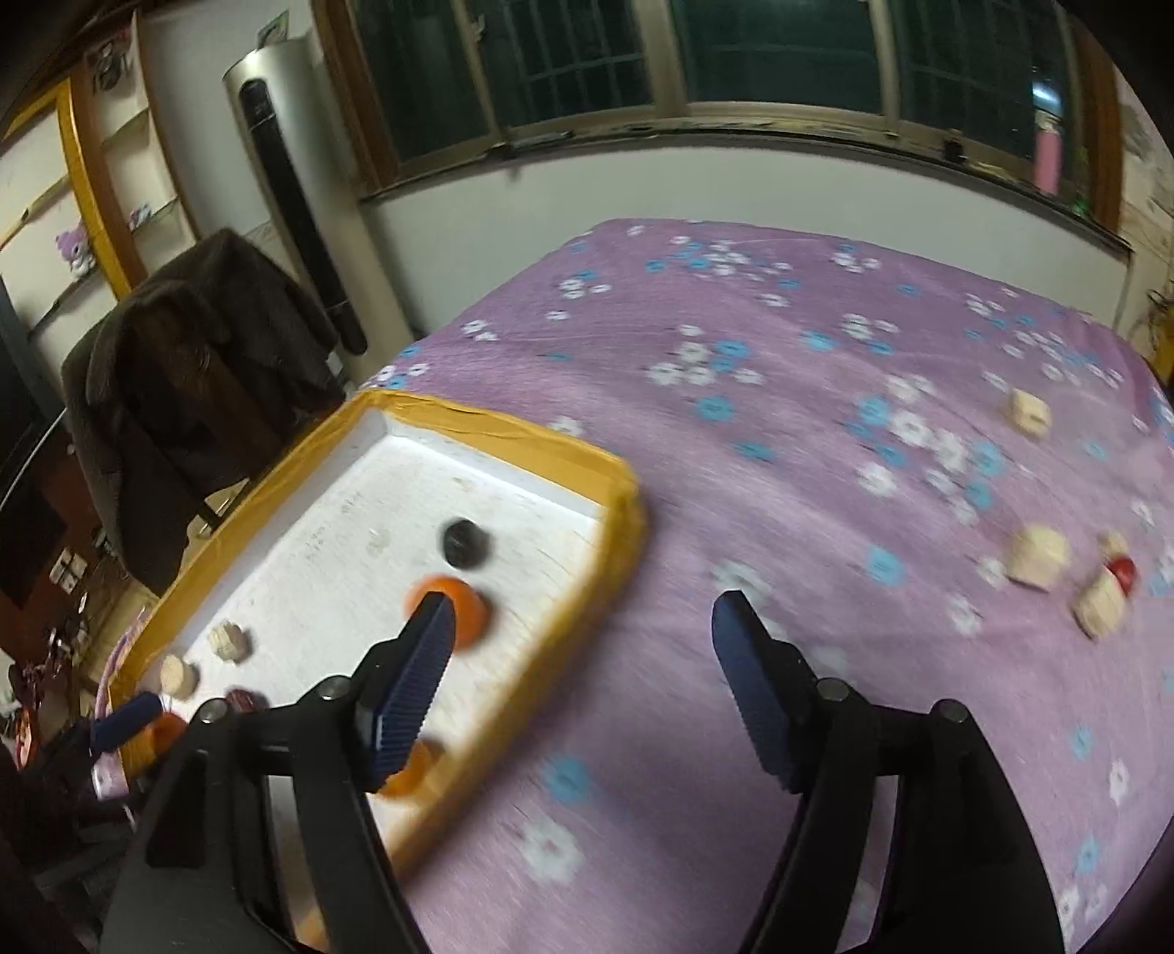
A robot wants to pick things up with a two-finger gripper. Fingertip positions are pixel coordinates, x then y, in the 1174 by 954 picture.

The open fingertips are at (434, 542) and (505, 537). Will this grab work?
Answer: Yes

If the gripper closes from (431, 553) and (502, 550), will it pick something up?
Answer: Yes

